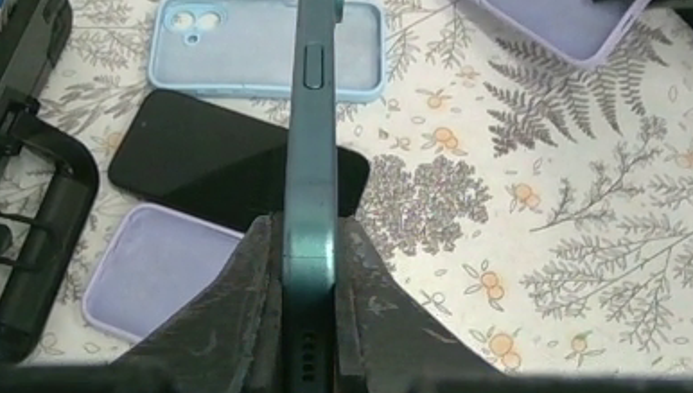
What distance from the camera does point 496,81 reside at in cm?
50.2

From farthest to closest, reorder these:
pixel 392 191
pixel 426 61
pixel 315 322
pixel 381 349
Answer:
pixel 426 61 → pixel 392 191 → pixel 315 322 → pixel 381 349

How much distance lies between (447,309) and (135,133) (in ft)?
0.694

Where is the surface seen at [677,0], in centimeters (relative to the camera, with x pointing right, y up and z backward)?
(19.6, 11.6, -45.4)

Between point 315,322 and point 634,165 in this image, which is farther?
point 634,165

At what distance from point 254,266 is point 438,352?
0.039 meters

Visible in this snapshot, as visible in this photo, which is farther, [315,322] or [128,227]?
[128,227]

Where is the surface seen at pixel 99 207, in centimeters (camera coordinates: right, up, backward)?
(-14.5, -0.6, -45.1)

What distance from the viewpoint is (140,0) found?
1.696ft

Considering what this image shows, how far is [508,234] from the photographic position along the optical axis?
45.7 cm

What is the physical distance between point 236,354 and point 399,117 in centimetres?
41.2

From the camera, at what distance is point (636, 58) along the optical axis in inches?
20.22

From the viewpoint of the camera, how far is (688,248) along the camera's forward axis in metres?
0.458

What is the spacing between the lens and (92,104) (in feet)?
1.578

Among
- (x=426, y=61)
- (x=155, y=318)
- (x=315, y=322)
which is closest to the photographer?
(x=315, y=322)

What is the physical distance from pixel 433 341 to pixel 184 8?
0.465 meters

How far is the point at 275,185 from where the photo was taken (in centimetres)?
45.6

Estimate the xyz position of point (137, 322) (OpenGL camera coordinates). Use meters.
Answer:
(-0.114, -0.068, -0.421)

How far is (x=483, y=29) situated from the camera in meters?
0.519

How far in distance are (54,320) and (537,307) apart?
0.875ft

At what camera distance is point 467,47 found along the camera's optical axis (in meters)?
0.512

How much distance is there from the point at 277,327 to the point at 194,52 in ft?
1.405

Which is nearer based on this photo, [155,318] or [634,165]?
[155,318]
